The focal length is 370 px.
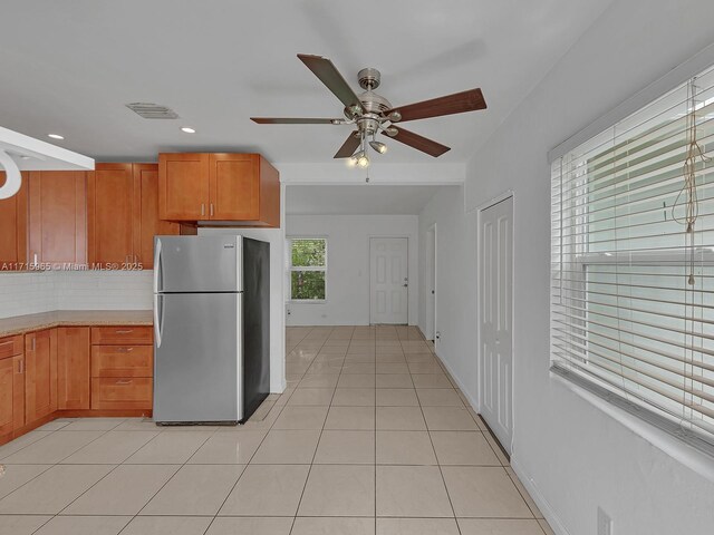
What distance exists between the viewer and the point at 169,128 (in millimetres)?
2924

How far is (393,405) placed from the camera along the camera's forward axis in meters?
3.63

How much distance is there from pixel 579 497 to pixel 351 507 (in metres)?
1.18

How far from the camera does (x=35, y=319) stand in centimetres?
336

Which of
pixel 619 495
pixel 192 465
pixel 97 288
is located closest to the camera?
pixel 619 495

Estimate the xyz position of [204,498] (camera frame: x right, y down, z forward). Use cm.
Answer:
(-92, 139, 222)

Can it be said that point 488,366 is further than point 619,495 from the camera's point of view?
Yes

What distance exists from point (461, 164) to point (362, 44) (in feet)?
7.88

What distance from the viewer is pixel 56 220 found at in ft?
11.4

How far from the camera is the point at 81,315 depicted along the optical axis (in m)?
3.55

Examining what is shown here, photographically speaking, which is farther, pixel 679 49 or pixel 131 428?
pixel 131 428

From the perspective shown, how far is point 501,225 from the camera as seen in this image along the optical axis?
9.37ft

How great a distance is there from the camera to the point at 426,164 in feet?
12.9

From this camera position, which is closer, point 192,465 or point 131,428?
point 192,465

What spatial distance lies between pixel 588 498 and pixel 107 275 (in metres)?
4.42

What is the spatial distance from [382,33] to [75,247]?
345 cm

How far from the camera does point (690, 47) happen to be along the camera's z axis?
44.6 inches

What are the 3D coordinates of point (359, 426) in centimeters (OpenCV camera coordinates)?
(2, 137, 317)

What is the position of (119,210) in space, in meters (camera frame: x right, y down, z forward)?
(-2.29, -0.55, 3.55)

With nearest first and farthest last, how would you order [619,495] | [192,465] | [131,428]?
[619,495] < [192,465] < [131,428]

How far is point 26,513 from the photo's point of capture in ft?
6.91

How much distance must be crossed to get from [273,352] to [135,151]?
2418 mm

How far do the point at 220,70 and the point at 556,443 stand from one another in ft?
8.89
